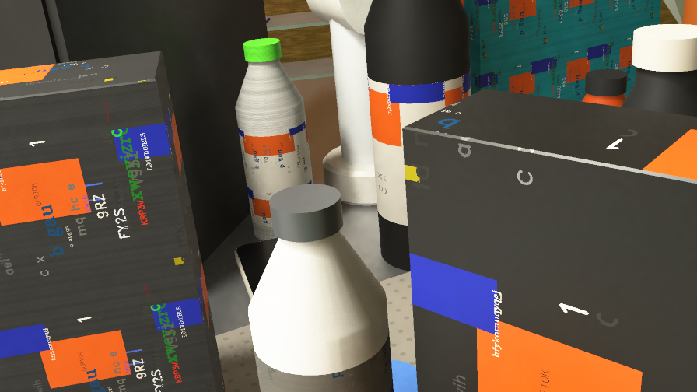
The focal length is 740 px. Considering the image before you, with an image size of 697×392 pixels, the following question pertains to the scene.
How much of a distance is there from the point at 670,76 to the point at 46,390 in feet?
1.059

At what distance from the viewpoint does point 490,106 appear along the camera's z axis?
0.925 ft

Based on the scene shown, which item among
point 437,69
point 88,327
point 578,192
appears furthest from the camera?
point 437,69

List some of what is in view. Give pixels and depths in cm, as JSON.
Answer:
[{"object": "bottle", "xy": [271, 131], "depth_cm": 60.4}]

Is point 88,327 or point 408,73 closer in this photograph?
point 88,327

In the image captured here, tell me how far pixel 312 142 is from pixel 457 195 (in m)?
0.627

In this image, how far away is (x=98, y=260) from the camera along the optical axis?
1.136 ft

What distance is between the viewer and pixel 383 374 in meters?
0.326

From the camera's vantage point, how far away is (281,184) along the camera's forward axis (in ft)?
2.045

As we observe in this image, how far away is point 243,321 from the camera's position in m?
0.534

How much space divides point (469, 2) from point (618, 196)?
0.385 m

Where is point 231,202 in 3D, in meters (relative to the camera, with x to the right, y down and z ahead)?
(-0.106, 0.006, 0.669)

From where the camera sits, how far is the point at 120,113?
0.322m

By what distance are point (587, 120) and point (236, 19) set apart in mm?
466

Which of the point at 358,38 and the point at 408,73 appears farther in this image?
the point at 358,38

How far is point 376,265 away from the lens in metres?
0.593

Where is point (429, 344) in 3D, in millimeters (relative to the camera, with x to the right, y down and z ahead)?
(33, 60, 300)

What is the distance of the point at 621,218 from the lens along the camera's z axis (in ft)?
0.732
